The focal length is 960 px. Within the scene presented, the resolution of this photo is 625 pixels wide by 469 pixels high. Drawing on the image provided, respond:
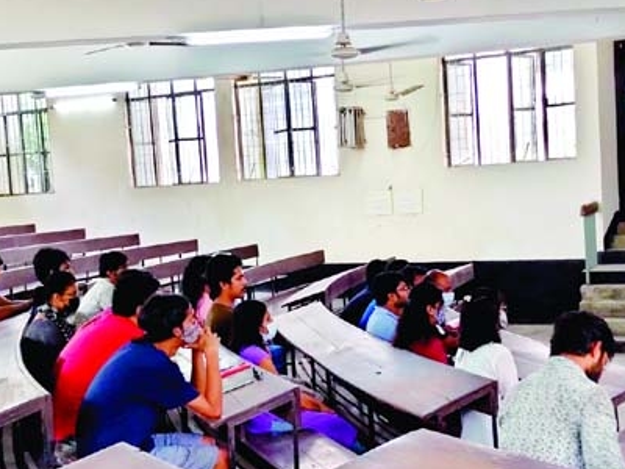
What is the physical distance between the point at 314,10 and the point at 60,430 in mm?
3921

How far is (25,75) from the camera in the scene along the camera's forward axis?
9529 millimetres

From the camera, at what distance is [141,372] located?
360 centimetres

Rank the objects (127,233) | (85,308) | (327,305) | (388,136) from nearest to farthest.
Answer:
(85,308)
(327,305)
(388,136)
(127,233)

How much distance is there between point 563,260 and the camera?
33.0ft

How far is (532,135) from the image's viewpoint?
33.3ft

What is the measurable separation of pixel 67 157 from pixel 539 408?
11.6m

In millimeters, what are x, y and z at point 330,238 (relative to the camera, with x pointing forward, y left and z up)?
(11538, -221, -48)

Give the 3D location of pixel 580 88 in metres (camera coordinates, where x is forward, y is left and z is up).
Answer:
(9.88, -2.80, 1.53)

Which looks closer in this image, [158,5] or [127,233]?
[158,5]

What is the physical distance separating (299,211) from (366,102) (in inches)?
62.9

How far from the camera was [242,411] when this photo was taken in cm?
365

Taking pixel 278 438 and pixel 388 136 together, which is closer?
pixel 278 438

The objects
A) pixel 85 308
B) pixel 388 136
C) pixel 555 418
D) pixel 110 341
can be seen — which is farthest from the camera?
pixel 388 136

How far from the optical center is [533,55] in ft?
32.8

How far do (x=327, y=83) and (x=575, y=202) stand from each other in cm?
323

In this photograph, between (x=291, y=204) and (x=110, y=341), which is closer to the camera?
(x=110, y=341)

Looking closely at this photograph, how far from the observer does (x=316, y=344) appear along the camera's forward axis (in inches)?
200

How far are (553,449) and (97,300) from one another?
398 cm

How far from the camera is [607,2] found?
684 cm

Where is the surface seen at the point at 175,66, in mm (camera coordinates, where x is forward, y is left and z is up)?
(9016, 1233, 1529)

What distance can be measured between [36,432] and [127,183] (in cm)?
879

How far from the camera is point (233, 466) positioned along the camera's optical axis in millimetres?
3767
